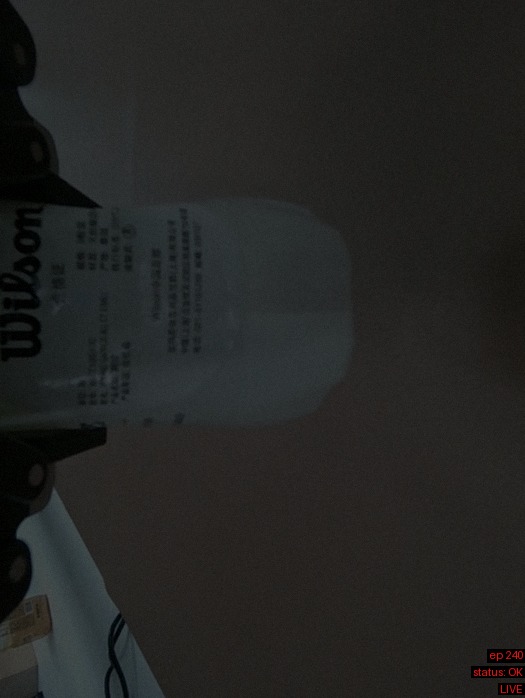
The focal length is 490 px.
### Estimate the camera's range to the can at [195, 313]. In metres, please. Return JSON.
{"value_m": 0.121}

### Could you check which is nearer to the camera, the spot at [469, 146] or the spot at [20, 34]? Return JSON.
{"value": "spot at [20, 34]"}

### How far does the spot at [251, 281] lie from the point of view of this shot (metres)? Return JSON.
{"value_m": 0.128}

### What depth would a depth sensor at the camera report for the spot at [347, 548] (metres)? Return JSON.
{"value_m": 0.274}

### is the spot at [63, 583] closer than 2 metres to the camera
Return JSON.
{"value": true}

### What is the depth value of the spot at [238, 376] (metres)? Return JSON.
{"value_m": 0.130}

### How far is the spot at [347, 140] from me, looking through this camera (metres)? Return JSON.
{"value_m": 0.261}

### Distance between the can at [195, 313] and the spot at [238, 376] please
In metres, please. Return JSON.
{"value_m": 0.021}

